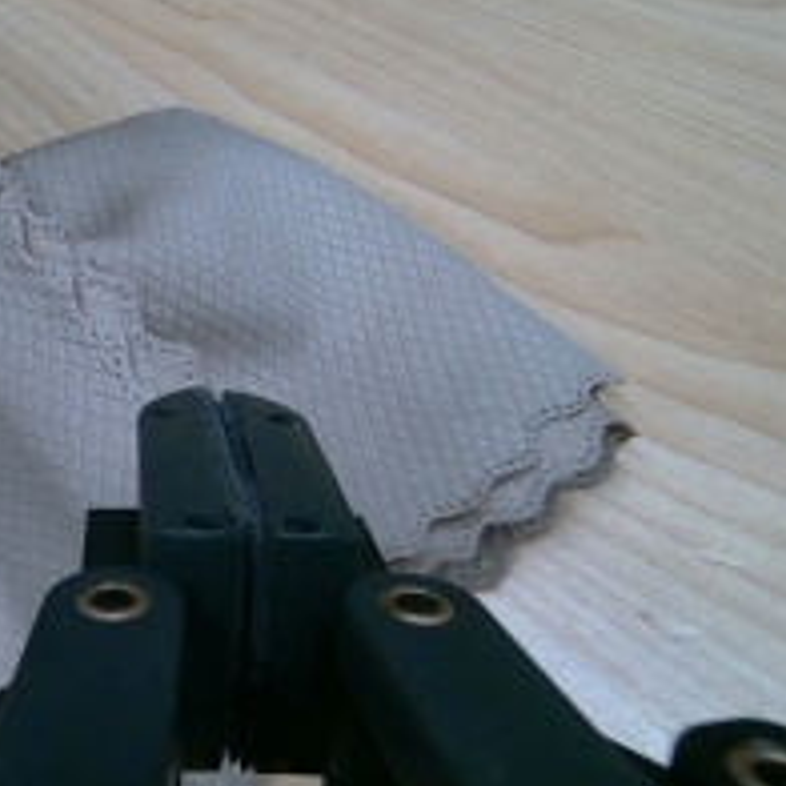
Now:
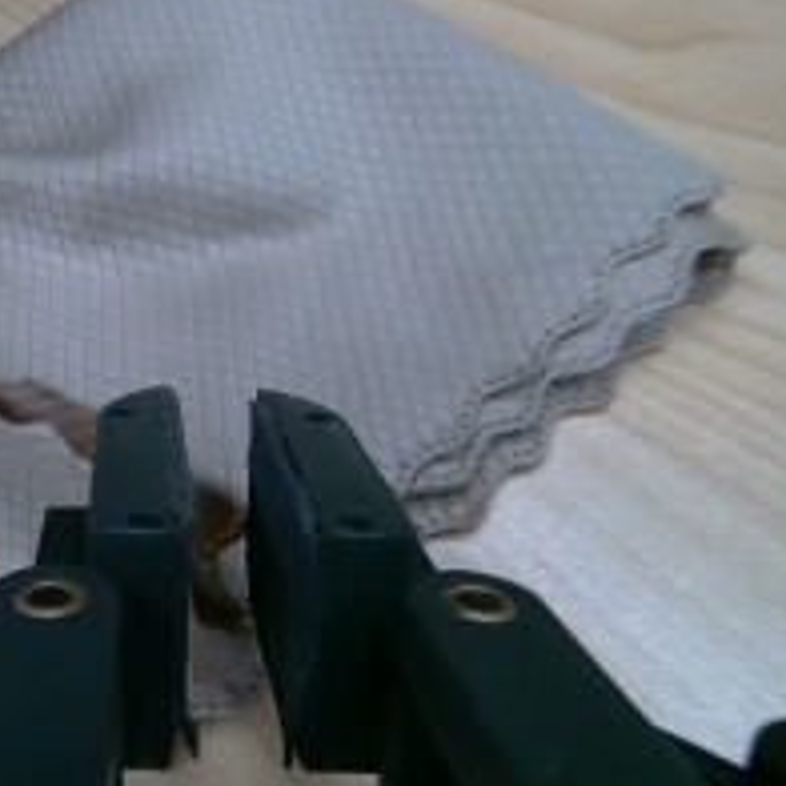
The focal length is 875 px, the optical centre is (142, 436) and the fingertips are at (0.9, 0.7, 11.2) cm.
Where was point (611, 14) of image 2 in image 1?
[520, 205]
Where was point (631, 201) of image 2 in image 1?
[553, 373]
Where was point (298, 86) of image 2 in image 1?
[274, 225]
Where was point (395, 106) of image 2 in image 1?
[354, 265]
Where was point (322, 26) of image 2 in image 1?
[297, 184]
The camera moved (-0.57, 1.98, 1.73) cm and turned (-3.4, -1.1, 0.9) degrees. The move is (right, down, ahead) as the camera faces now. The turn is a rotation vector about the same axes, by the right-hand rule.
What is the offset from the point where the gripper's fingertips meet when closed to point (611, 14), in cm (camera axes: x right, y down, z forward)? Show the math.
Same point in image 1: (520, 205)
Lens distortion: small
With the camera's turn undone = (520, 205) rotated by (3.4, 1.1, -0.9) degrees = (543, 140)
Disparity in y = 140 - 14 = 126 px
Pixels from centre = 140 - 436 = -296 px
Depth = (focal length * move down - pixels from centre * move ahead) / disparity = (875 * 1.98 - (-296) * 1.73) / 126 = (1732.5 - (-512.08)) / 126 = 2244.58 / 126 = 17.8 cm
Right of the camera = (x - centre x) * depth / focal length = (611 - 142) * 17.8 / 875 = 9.5 cm
Down from the camera = (y - centre y) * depth / focal length = (14 - 436) * 17.8 / 875 = -8.6 cm
Offset = (right, down, depth) - fingertips = (9.5, -8.6, 17.8) - (0.9, 0.7, 11.2) = (8.6, -9.3, 6.6) cm
Between the fingers? no
